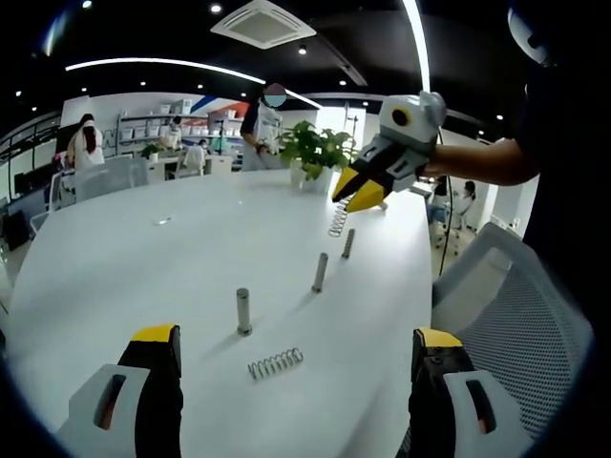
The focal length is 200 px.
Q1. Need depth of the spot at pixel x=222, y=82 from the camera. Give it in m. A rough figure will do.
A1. 3.81 m

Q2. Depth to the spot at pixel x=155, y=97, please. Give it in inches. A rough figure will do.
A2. 116 in

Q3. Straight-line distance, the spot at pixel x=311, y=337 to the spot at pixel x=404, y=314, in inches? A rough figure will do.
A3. 6 in

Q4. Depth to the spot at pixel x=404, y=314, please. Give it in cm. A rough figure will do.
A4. 25 cm

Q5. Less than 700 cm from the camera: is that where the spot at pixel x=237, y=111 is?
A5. yes

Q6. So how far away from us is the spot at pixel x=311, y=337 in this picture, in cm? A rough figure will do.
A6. 20 cm

